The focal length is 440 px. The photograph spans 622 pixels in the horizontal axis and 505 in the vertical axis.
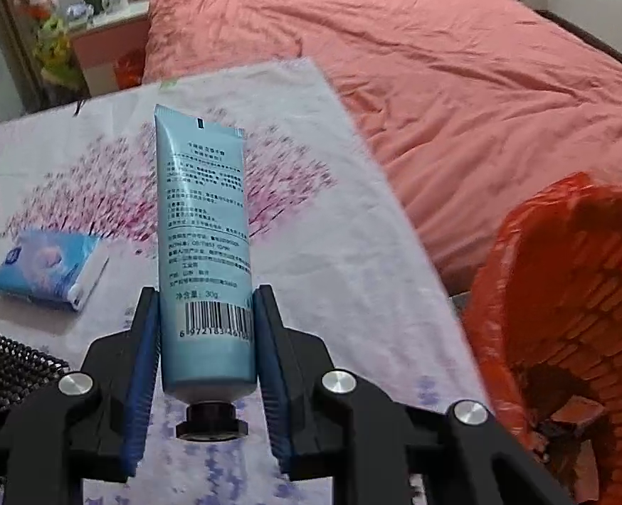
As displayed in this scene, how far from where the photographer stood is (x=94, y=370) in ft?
0.254

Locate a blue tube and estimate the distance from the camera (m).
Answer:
[205,255], 0.116 m

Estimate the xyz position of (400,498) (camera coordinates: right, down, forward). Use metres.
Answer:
(0.015, 0.036, 0.057)

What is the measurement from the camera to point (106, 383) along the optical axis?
2.93 inches

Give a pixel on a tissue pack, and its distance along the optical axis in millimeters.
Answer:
[48, 269], 235 millimeters

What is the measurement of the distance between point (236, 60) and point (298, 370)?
114.0cm

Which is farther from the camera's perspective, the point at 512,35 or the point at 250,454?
the point at 512,35

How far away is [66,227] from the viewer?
0.291 meters

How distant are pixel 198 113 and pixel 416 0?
136.9 cm

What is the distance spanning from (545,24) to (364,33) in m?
0.689

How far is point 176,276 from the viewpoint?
110mm

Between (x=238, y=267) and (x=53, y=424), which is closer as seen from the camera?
(x=53, y=424)

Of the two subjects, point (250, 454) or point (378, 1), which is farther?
point (378, 1)

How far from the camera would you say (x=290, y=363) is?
0.294 feet

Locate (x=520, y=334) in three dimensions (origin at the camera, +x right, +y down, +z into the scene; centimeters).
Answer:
(19.3, 7.8, 36.5)

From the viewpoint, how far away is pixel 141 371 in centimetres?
8.1

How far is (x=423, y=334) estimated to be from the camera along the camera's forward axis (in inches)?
8.75

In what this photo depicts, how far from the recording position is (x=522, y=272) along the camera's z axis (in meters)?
0.286

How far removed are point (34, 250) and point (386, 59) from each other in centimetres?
101.4
